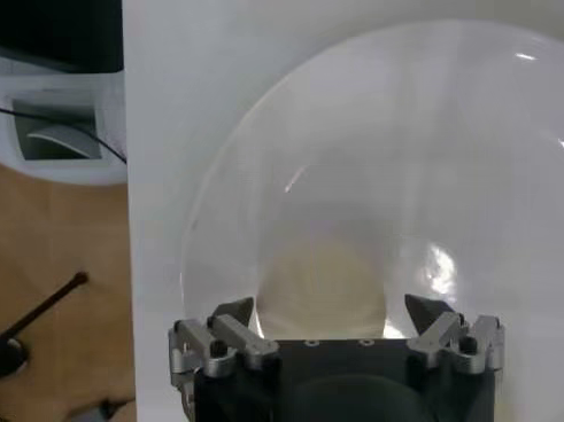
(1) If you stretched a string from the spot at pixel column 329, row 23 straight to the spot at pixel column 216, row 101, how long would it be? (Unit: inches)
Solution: Around 3.4in
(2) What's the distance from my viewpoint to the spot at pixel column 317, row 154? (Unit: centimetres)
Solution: Around 22.9cm
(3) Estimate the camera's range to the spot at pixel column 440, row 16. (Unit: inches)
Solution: Around 8.9in
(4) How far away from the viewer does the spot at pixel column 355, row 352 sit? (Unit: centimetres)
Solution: Around 15.5cm
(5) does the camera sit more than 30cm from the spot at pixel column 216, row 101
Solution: Nope
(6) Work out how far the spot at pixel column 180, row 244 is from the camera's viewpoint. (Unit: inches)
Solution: Around 10.1in
